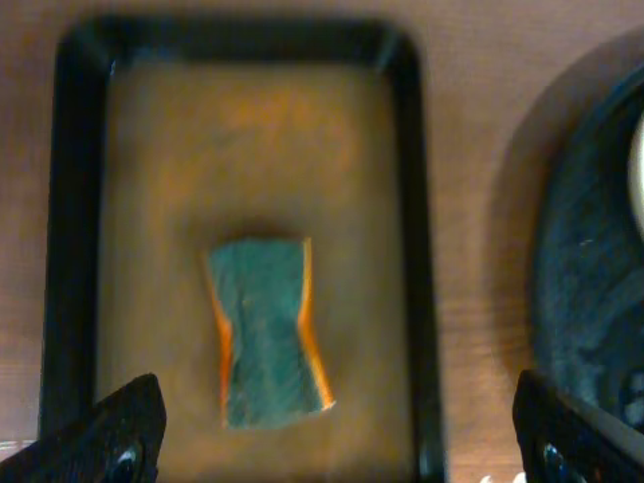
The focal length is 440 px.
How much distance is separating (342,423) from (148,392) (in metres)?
0.17

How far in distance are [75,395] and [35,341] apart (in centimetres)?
4.3

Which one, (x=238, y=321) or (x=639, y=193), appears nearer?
(x=238, y=321)

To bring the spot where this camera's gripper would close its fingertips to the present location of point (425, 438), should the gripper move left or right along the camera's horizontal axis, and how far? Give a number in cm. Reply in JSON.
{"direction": "right", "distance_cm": 5.2}

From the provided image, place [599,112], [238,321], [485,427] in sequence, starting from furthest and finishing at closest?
[599,112], [485,427], [238,321]

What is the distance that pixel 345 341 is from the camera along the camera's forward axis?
24.8 cm

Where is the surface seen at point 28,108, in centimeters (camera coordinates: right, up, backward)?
(-17.2, 7.8, -26.2)

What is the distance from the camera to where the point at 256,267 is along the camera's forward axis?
22.4cm

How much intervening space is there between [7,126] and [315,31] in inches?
7.36

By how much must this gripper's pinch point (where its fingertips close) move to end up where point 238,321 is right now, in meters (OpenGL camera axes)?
(-0.046, -0.006, -0.127)

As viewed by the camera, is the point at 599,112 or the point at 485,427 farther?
the point at 599,112

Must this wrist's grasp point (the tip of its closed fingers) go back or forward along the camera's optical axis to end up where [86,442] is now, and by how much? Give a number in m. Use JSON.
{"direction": "back", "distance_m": 0.026}

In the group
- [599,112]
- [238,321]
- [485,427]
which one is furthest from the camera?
[599,112]

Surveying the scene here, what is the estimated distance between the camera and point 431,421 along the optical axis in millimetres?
224

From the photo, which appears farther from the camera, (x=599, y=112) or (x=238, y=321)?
(x=599, y=112)

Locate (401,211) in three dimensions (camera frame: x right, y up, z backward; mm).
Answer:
(48, 18, -259)

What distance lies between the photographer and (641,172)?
0.804 feet

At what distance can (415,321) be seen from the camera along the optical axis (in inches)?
9.54

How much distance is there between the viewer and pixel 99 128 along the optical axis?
25.4 centimetres

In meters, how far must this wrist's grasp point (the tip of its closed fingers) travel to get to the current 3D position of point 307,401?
0.13

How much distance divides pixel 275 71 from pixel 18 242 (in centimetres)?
17.7

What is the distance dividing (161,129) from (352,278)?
0.14 metres

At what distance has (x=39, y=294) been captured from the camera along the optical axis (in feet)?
0.81

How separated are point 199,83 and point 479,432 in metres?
0.26

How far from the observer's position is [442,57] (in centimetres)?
27.8

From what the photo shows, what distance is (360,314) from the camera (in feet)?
0.82

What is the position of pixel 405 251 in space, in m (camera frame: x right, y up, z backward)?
(0.049, -0.006, -0.254)
